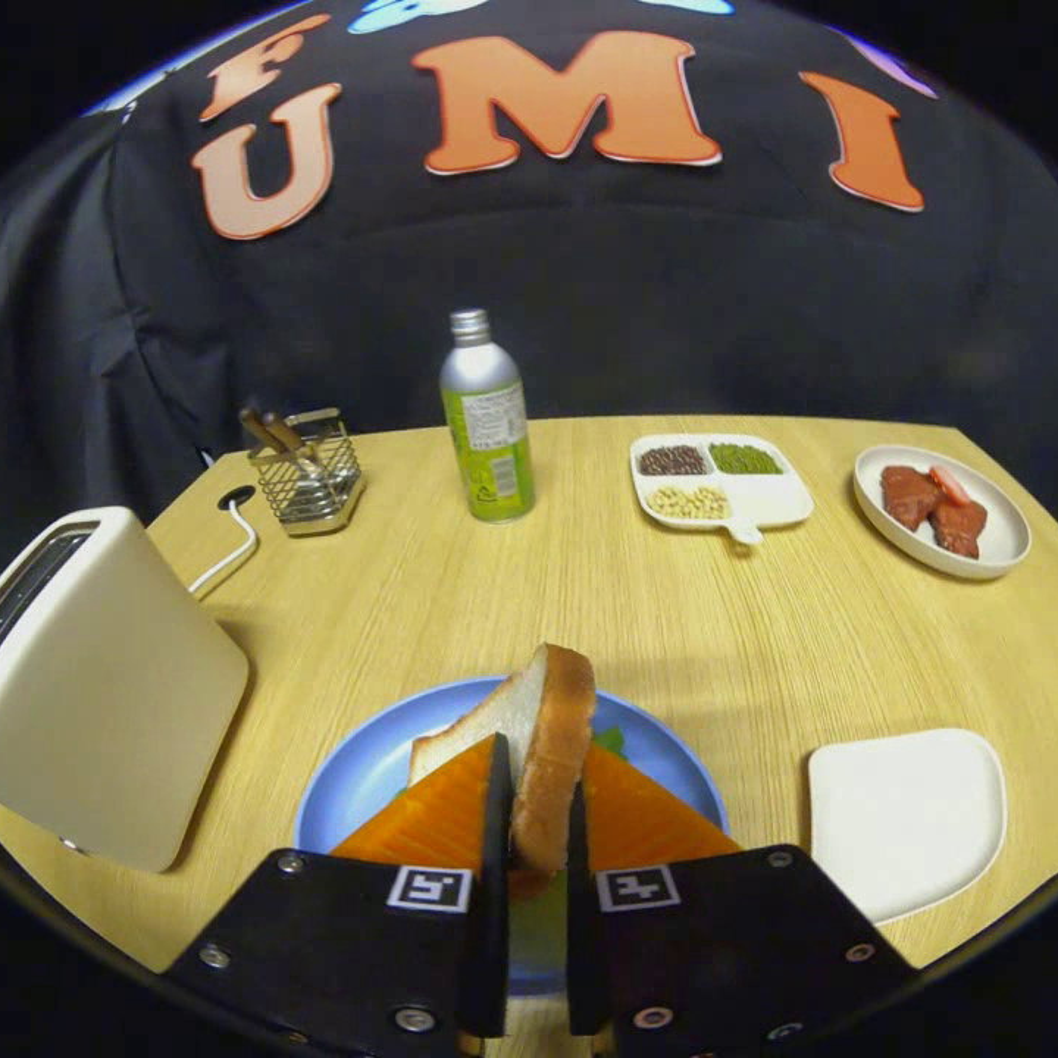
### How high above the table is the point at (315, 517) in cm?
About 2.1 cm.

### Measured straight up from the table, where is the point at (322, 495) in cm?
About 3.6 cm.

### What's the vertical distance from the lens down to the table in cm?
About 25.5 cm.

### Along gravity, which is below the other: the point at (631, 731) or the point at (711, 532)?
The point at (711, 532).

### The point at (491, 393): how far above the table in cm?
About 13.2 cm.

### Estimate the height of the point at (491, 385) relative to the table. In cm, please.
About 13.9 cm.

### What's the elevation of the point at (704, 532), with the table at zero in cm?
About 0.0 cm.

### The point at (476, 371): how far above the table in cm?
About 15.2 cm.

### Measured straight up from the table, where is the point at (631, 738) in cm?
About 2.0 cm.

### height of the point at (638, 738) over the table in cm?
About 2.2 cm.

